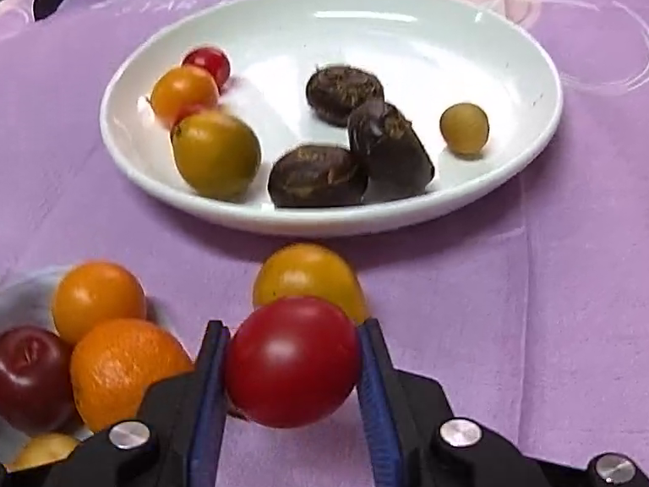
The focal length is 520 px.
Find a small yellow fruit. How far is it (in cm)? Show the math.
Location: (301, 268)
Edges: (260, 271), (361, 288)
Size in pixels = √((361 − 260)² + (288 − 271)²) = 102 px
Real size ≈ 3.5 cm
Depth = focal length × real size ÷ size in pixels = 520 × 3.5 ÷ 102 = 17.8 cm
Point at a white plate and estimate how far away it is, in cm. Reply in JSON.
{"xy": [437, 51], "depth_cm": 32.8}
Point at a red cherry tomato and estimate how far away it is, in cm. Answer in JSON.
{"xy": [211, 58], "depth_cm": 30.7}
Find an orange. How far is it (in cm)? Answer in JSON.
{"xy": [122, 356], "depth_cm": 14.7}
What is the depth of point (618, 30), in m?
0.323
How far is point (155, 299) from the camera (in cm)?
21.2
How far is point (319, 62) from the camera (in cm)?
33.8
